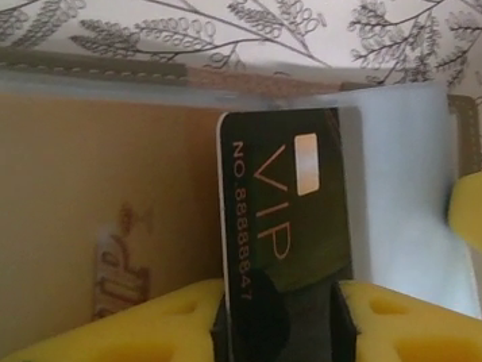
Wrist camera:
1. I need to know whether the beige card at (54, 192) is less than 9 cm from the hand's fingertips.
yes
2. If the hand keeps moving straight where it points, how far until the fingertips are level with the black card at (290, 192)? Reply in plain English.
Looks like 1.1 cm.
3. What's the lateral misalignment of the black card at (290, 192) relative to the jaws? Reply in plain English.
Maybe 0.1 cm right.
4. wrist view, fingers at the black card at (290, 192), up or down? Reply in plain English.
The answer is up.
